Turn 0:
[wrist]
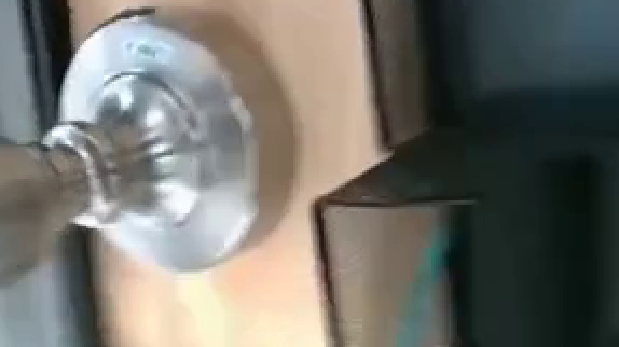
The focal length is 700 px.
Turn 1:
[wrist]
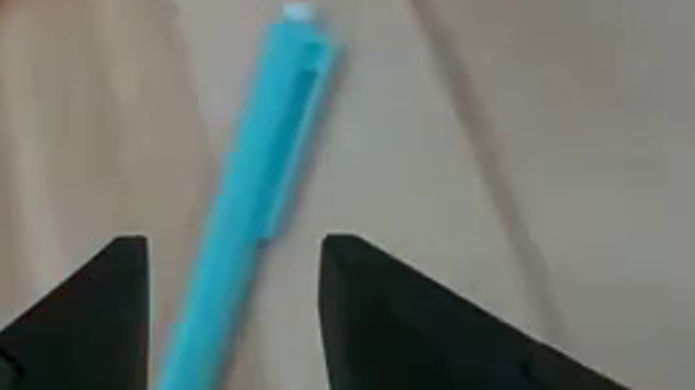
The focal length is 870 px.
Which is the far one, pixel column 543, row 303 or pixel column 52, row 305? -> Pixel column 543, row 303.
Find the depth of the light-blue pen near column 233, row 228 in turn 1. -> 15.5 cm.
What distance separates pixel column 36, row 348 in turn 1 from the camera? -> 7.1 cm.
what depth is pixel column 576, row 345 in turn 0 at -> 28.4 cm.
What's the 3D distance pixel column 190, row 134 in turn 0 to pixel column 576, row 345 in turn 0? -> 19.0 cm.
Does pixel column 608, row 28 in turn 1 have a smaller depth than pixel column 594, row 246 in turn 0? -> Yes.
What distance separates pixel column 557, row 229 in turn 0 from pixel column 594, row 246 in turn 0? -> 1.5 cm.
